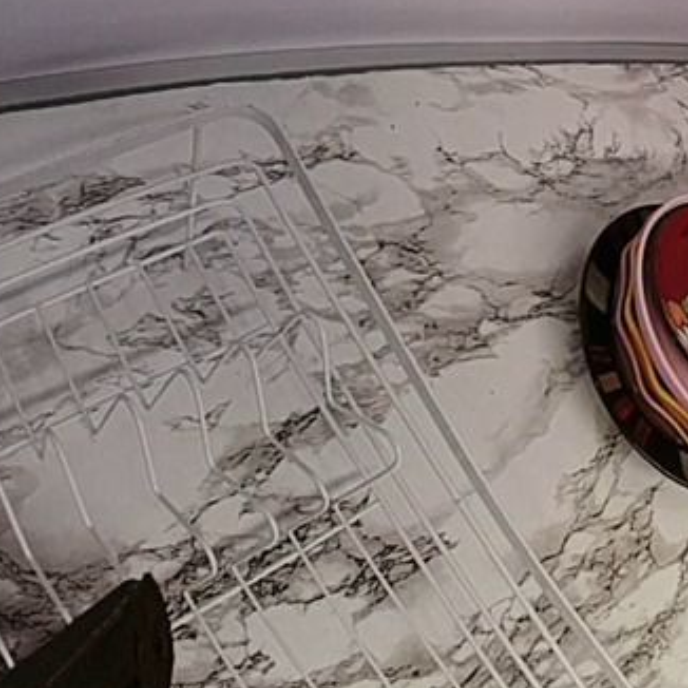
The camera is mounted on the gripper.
How far sideways must you move the gripper to be aligned with the dish rack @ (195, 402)? (in centimeters) No need to be exact. Positive means right.

-14

How far does the hand need to go straight ahead to be even with the dish rack? (in centimeters) No need to be exact.

23

